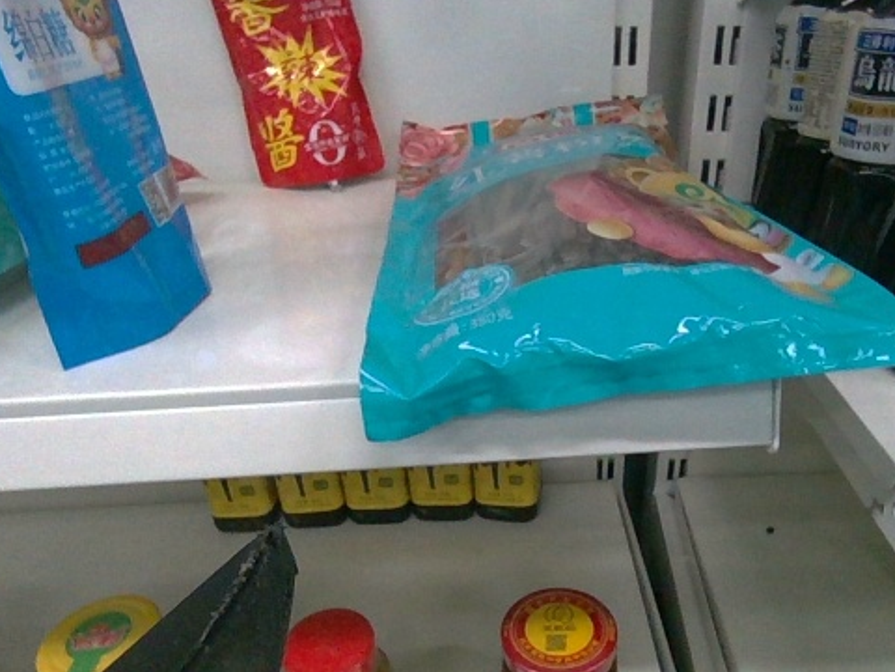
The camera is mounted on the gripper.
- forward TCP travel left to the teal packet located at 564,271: 20.2 centimeters
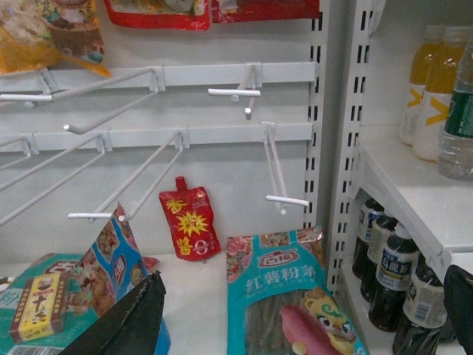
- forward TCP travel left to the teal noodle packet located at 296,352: 22.6 centimeters
